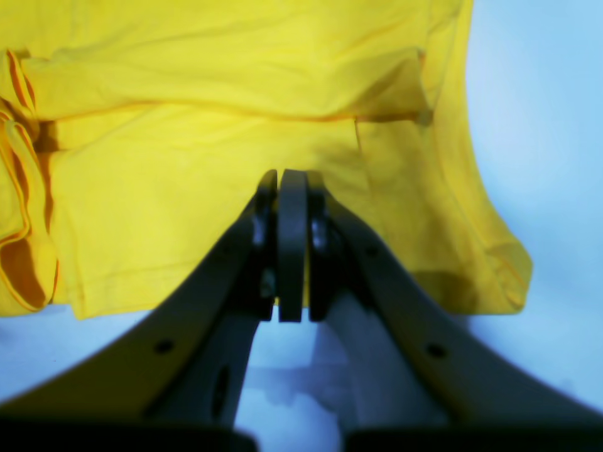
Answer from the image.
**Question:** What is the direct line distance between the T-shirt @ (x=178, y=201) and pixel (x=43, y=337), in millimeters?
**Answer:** Going straight from the T-shirt @ (x=178, y=201) to pixel (x=43, y=337) covers 151 mm.

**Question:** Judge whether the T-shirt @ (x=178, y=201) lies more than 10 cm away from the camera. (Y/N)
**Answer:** Y

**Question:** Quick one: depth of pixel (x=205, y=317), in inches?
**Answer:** Pixel (x=205, y=317) is at a depth of 2.6 in.

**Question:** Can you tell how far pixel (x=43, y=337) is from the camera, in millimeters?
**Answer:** Looking through the camera, pixel (x=43, y=337) is about 243 mm away.

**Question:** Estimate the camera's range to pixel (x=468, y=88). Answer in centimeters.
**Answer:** The distance between the lens and pixel (x=468, y=88) is 17.1 cm.

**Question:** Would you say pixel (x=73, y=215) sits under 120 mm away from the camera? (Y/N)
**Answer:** N

